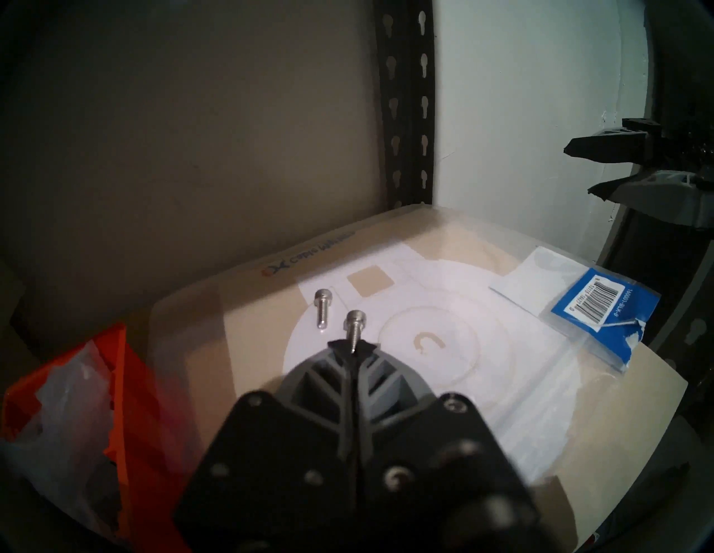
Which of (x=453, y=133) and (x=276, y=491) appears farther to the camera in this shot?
(x=453, y=133)

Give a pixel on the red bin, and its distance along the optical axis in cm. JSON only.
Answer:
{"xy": [116, 371], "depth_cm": 9.6}

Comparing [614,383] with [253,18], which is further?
[253,18]

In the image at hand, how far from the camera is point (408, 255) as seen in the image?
7.21 inches

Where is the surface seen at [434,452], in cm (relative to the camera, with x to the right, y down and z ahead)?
(1.9, 4.2, 6.0)

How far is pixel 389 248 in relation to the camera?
7.58 inches

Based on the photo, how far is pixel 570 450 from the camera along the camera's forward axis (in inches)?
3.12

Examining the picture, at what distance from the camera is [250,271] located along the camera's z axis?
0.629 feet

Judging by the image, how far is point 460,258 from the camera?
173 millimetres

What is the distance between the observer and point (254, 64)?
7.72 inches

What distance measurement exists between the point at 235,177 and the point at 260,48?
4.34 inches

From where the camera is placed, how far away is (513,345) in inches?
4.67

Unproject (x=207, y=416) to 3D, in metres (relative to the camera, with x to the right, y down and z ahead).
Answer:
(-0.064, 0.062, 0.109)

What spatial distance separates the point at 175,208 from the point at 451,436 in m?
0.27

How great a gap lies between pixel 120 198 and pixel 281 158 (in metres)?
0.15

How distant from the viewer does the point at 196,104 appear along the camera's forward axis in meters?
0.19

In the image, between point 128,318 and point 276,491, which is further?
point 128,318

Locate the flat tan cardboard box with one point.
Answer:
(611, 438)
